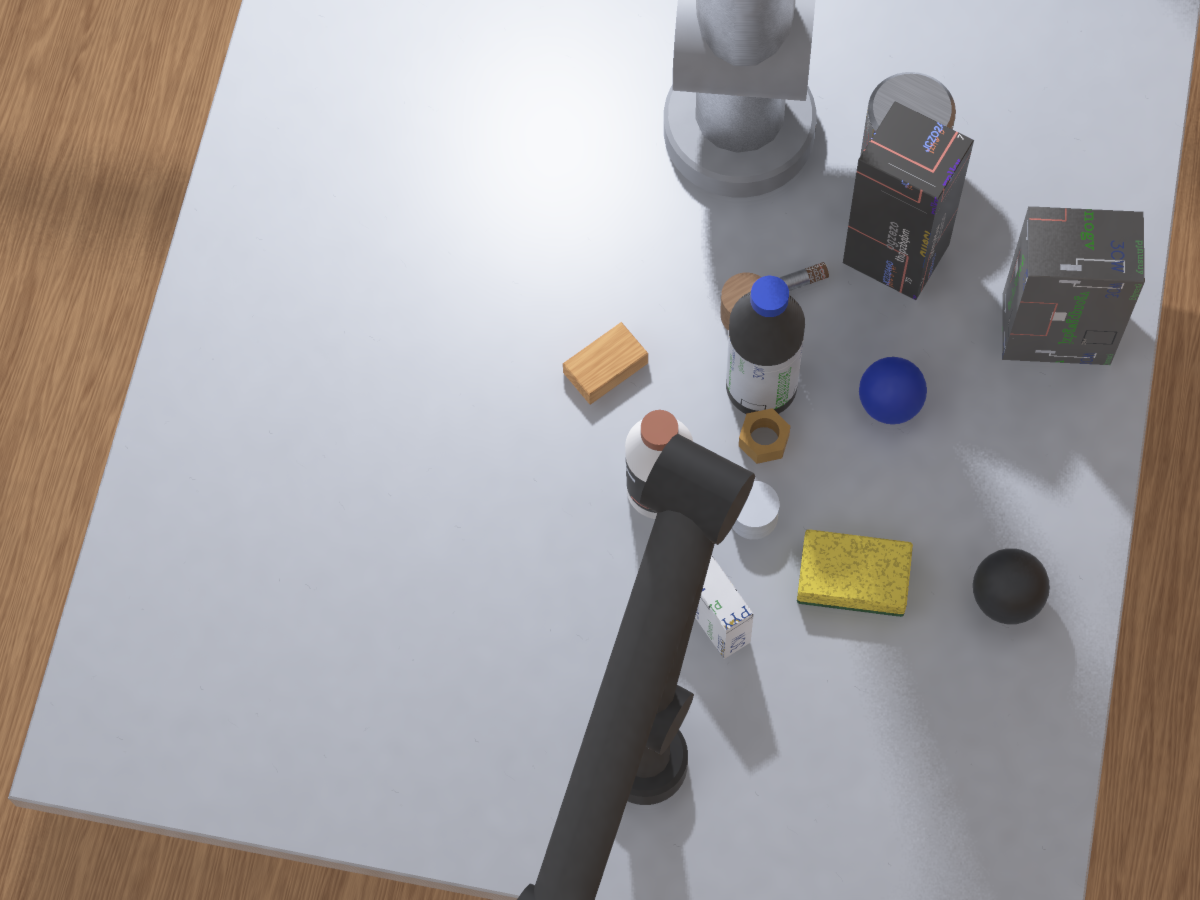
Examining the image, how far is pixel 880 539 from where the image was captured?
2.043 meters

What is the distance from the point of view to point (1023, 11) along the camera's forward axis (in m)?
2.254

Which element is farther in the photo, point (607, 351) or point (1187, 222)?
point (1187, 222)

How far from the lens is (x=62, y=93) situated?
10.428 ft

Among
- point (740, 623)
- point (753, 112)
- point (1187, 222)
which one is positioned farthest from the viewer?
point (1187, 222)

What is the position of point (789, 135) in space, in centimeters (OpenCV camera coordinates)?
(16.5, -27.4, 217.3)

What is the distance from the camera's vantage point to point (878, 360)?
6.840 ft

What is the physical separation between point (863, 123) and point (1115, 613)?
0.496m

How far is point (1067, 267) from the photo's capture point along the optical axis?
6.484 ft

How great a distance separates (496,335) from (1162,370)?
3.762 ft

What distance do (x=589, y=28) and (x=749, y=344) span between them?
0.420 metres

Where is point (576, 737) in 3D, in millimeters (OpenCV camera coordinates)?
(-19, 232, 2013)

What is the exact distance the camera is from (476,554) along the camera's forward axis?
2073 millimetres

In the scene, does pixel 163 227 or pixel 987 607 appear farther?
pixel 163 227

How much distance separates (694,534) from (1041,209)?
55.7 cm

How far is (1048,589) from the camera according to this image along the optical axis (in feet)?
6.582

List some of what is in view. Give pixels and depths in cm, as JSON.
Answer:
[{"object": "battery", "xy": [806, 276], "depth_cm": 214.6}, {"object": "ball", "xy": [892, 390], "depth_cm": 206.0}]

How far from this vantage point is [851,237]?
2113 millimetres
